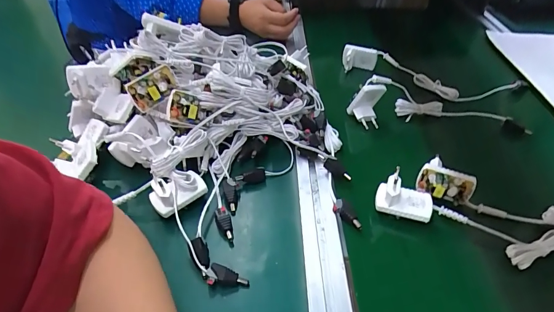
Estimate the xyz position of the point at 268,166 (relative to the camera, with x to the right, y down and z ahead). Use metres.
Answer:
(-0.011, 0.014, 0.455)

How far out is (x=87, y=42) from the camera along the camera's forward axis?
1.15 meters

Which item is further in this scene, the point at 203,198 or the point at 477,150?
the point at 477,150

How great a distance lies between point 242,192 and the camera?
0.44 metres

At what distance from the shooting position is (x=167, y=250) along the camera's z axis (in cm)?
38.5

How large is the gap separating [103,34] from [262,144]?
0.83 m

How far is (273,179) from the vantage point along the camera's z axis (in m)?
0.46

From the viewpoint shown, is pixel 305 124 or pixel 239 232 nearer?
pixel 239 232

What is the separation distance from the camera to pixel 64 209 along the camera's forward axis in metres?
0.27

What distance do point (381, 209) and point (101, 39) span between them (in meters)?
1.02

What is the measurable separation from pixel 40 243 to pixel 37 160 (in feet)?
0.24

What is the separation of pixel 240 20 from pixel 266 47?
0.735 ft

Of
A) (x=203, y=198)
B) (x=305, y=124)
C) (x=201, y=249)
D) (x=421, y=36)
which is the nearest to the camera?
(x=201, y=249)

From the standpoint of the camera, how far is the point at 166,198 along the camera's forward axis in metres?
0.39

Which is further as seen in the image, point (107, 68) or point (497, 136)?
point (497, 136)

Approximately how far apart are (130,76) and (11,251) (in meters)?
0.27

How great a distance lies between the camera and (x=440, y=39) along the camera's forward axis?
0.92 m

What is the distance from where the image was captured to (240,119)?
457mm

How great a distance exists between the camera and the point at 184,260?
1.230 ft

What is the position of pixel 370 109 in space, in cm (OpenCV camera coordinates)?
(14.3, -7.1, 54.7)

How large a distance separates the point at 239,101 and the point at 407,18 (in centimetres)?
73.2

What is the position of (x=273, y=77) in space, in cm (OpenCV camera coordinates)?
(-0.5, -11.0, 50.6)

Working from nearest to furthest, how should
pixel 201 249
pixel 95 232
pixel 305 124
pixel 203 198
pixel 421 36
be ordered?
1. pixel 95 232
2. pixel 201 249
3. pixel 203 198
4. pixel 305 124
5. pixel 421 36
